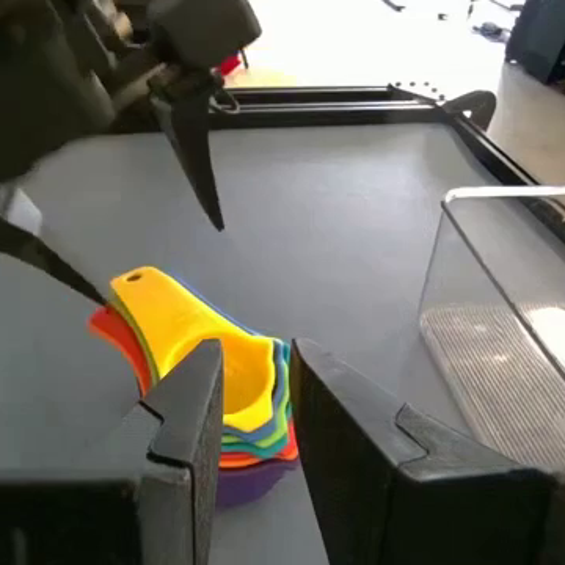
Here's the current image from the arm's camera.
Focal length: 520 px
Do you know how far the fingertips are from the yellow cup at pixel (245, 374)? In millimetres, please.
146 millimeters

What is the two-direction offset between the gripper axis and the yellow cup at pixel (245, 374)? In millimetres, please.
right by 3 millimeters; down by 75 millimeters

